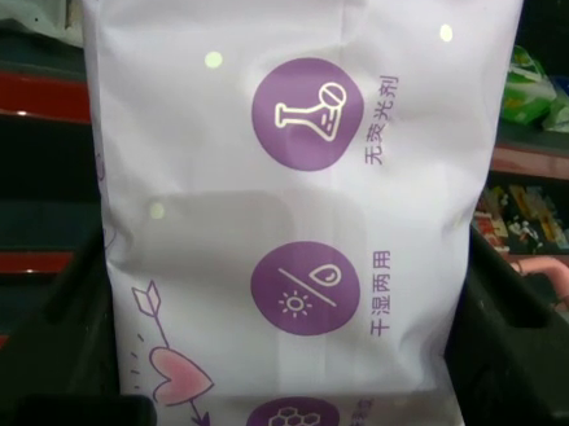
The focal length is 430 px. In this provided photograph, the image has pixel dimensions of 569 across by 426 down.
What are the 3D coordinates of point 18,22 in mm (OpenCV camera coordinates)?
(-240, -172, 357)

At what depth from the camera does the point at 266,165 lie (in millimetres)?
79

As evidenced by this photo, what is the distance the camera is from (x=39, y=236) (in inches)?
27.51

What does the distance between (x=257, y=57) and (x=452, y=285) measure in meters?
0.062

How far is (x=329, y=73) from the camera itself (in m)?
0.078

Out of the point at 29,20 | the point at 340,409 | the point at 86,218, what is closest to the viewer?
the point at 340,409

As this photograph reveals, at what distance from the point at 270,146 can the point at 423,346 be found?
0.180ft

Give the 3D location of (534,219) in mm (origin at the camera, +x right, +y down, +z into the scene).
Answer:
(698, 18, 1266)

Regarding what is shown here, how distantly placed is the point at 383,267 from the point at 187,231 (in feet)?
0.130

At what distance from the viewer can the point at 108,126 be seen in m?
0.076

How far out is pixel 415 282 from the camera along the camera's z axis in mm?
90

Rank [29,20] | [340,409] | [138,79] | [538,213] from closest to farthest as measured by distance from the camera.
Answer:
[138,79] < [340,409] < [29,20] < [538,213]

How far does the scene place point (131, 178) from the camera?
7.9 cm

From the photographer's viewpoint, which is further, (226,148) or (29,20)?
(29,20)

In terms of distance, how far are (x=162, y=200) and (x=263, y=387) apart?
0.151ft

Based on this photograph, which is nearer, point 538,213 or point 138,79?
point 138,79

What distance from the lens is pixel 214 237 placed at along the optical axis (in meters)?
0.082

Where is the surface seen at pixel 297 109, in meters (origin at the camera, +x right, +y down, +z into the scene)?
(0.002, -0.019, 0.078)

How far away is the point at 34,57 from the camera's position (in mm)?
373

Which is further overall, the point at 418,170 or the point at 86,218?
the point at 86,218

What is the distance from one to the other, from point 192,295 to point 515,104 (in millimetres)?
687

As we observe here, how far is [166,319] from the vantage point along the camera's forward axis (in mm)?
86

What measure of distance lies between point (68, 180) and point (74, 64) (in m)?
0.404
